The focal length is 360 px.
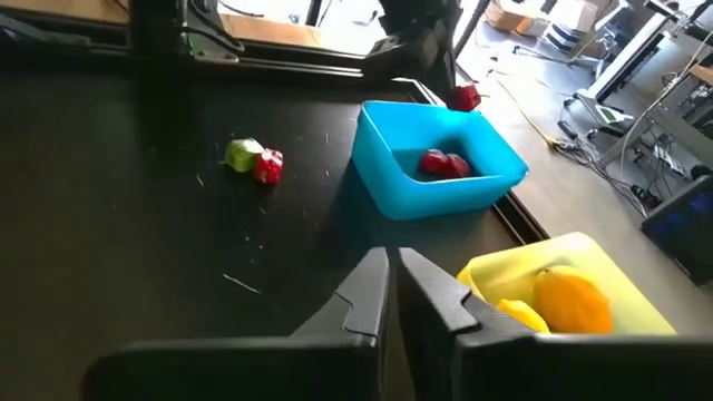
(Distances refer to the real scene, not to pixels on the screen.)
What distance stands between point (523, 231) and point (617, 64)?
12.737ft

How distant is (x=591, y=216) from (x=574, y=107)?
1.664m

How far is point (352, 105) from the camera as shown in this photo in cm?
51.9

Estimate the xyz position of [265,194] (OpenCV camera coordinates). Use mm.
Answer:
(-95, -8, 354)

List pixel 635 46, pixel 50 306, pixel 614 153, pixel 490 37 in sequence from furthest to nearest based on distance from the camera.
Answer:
pixel 490 37 > pixel 635 46 > pixel 614 153 > pixel 50 306

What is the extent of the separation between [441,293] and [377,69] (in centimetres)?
22.5

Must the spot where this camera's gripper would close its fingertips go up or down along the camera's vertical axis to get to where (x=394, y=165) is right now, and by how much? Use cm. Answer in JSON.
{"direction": "up", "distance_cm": 5.5}

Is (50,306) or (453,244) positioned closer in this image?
(50,306)

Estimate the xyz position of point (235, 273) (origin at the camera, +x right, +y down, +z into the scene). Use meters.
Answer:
(-0.102, 0.057, 0.288)

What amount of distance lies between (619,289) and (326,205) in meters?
0.301

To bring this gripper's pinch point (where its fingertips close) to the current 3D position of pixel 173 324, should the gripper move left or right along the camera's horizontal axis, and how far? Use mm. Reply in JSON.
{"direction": "left", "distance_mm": 142}

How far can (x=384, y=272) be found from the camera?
3.34 inches

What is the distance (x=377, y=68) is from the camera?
26.6 centimetres

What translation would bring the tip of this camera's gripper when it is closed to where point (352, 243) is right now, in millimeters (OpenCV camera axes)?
(-21, 21, 241)

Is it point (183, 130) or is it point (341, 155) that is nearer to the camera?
point (183, 130)

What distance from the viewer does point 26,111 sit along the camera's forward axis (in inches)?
12.64

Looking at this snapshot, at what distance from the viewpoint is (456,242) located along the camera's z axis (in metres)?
0.401

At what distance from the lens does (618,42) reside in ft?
12.565

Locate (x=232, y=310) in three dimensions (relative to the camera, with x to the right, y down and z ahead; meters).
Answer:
(-0.097, 0.080, 0.268)

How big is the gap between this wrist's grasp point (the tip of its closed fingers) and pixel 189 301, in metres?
0.211

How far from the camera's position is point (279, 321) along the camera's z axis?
0.902 feet

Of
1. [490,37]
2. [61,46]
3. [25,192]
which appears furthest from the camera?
[490,37]

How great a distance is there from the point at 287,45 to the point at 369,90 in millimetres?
137

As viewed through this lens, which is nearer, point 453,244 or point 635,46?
point 453,244

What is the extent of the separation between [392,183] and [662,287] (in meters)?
2.214

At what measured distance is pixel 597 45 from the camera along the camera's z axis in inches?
167.36

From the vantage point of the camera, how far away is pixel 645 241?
2.155m
